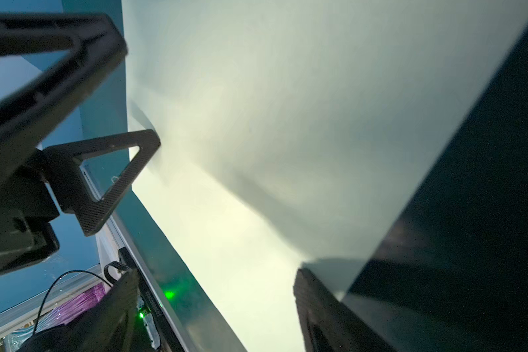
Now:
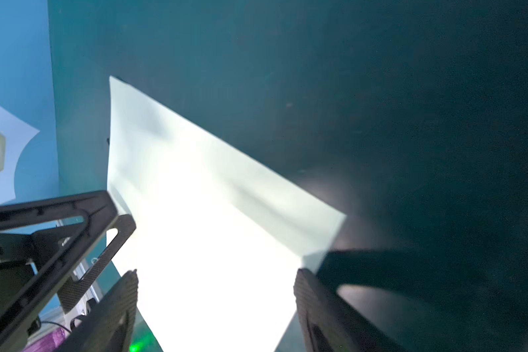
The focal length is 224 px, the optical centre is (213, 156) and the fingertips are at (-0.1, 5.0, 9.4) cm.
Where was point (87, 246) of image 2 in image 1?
[81, 83]
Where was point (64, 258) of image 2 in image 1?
[47, 90]
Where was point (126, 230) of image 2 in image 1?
[149, 147]
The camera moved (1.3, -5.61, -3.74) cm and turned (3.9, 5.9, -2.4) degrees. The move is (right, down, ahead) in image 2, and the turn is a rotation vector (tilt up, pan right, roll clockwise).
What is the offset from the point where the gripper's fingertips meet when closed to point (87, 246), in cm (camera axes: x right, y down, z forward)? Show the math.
In image 1: (81, 83)
Lens distortion: small
With the camera's turn undone = (81, 83) rotated by (-3.9, -5.9, 2.4) degrees = (54, 89)
Shift in y = 89 - 246 = -157 px
Pixels from centre = 89 - 156 = -67 px
Depth = (focal length * move down - pixels from centre * move ahead) / shift = (224 * (-5.61) - (-67) * (-3.74)) / (-157) = (-1256.64 - 250.58) / (-157) = -1507.22 / (-157) = 9.6 cm
Right of the camera ≈ -5.4 cm
Down from the camera ≈ 3.7 cm
From the fingertips = (right, down, depth) - fingertips = (-5.4, 3.7, 9.6) - (-0.1, 5.0, 9.4) = (-5.3, -1.3, 0.2) cm
Between the fingers? no
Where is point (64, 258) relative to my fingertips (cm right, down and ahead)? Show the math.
In image 1: (47, 90)
Lens distortion: small
With the camera's turn undone = (47, 90) rotated by (-3.9, -5.9, 2.4) degrees = (15, 94)
Shift in y = 94 - 258 = -164 px
Pixels from centre = 94 - 156 = -62 px
Depth = (focal length * move down - pixels from centre * move ahead) / shift = (224 * (-5.61) - (-62) * (-3.74)) / (-164) = (-1256.64 - 231.88) / (-164) = -1488.52 / (-164) = 9.1 cm
Right of the camera ≈ -6.1 cm
Down from the camera ≈ 3.9 cm
From the fingertips = (right, down, depth) - fingertips = (-6.1, 3.9, 9.1) - (-0.1, 5.0, 9.4) = (-6.0, -1.1, -0.3) cm
Between the fingers? no
